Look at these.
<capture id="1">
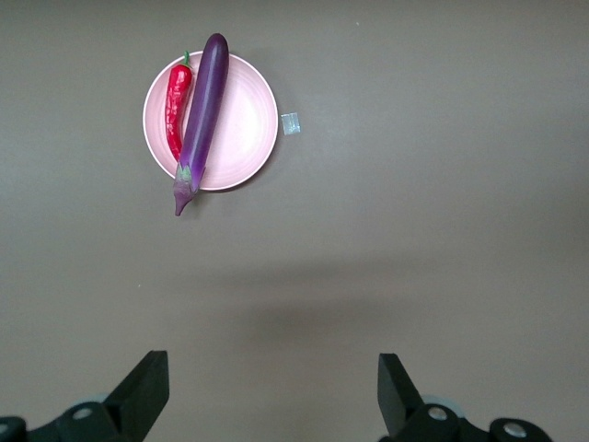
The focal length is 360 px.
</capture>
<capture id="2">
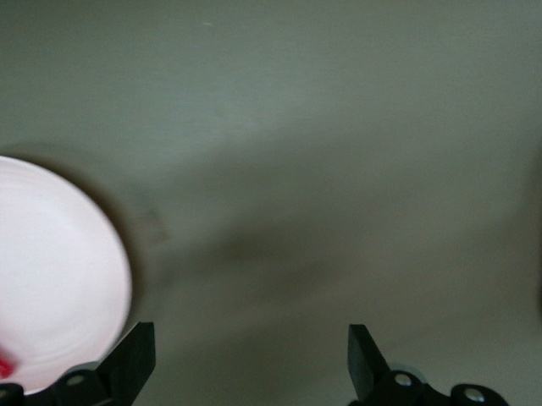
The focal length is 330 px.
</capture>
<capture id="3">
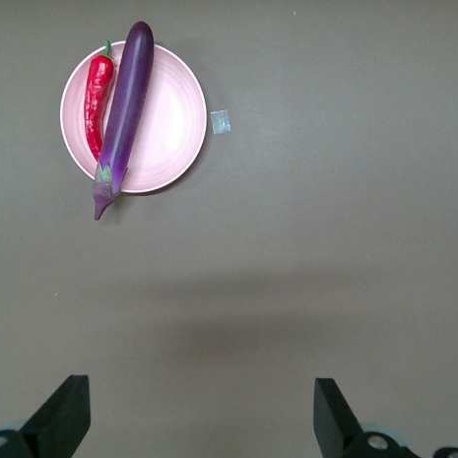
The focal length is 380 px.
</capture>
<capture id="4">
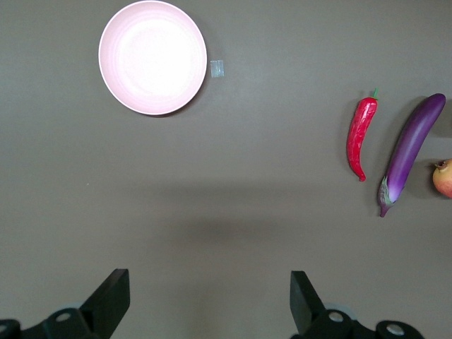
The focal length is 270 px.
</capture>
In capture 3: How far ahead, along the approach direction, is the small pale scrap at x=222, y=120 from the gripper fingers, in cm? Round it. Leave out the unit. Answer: 38
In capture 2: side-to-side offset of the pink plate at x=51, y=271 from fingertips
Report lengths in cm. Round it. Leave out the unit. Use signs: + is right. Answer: -17
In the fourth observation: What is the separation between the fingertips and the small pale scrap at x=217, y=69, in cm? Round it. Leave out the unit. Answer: 43
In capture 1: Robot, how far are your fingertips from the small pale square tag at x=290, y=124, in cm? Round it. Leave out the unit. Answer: 42
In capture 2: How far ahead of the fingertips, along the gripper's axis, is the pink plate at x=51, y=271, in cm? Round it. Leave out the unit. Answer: 11
